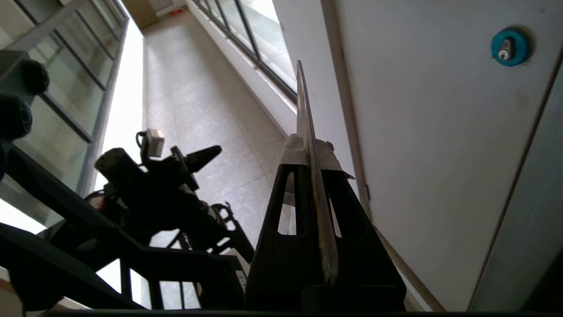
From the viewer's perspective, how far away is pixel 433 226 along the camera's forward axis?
0.78 metres

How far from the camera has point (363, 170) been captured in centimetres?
106.8

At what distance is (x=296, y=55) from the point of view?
982 millimetres

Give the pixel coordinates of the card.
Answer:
[306,114]

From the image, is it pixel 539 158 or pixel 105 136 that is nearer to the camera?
pixel 539 158

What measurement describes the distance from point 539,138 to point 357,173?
28.22 inches

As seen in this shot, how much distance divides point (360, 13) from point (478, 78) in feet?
0.94

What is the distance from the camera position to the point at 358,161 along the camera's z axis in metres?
1.05

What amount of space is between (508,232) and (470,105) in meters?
0.27

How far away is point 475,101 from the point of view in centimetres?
44.7

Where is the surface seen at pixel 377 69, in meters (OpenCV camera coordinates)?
(0.221, -0.203, 0.650)

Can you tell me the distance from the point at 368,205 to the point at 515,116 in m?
0.86

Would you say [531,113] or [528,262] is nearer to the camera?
[531,113]

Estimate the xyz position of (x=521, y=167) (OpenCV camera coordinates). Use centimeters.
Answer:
(37.3, 1.4, 43.4)

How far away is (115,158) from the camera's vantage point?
490 millimetres

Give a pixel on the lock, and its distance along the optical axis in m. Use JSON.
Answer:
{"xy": [509, 47], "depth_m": 0.358}

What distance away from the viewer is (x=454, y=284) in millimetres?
845

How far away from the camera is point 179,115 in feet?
10.68

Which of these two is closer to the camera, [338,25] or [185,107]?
[338,25]
